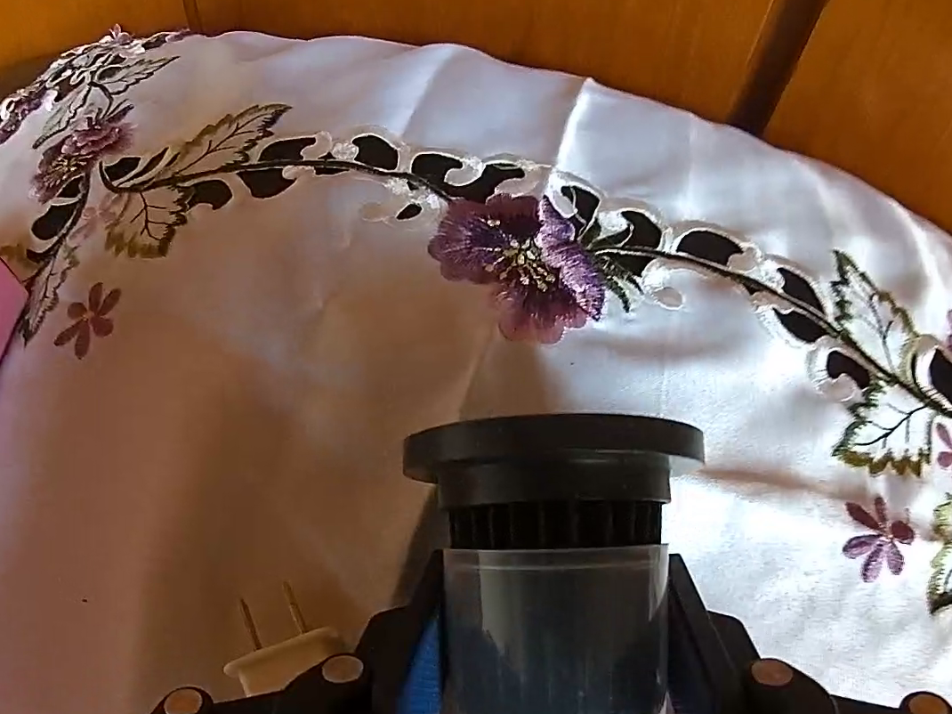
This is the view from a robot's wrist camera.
Operator: Compute the real length of the black flanged cap. Give it in cm. Reply in plain English.
Robot: About 5.3 centimeters, I think.
Operator: What width must the gripper clear to close on the black flanged cap, in cm? Reply in plain English.
Robot: 1.4 centimeters
Operator: camera to the black flanged cap distance pls
Give it in cm. Reply in plain English.
Robot: Estimated at 8.8 centimeters.
Operator: What is the depth value of the embroidered white cloth, in cm? Reply in plain English.
Robot: Roughly 15.2 centimeters from the viewpoint.
